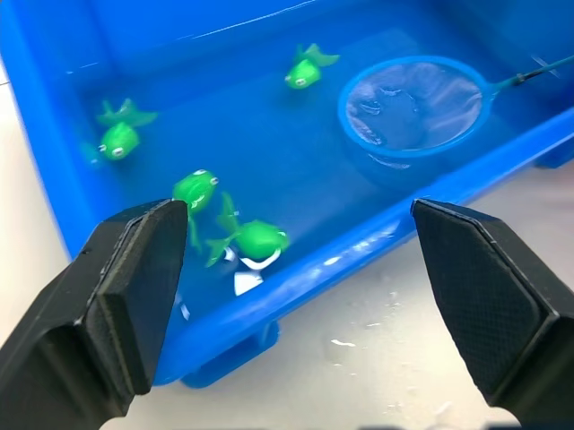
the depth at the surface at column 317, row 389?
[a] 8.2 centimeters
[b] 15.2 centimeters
b

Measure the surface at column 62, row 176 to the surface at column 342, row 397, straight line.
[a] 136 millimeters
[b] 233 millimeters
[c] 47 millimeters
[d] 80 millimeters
a

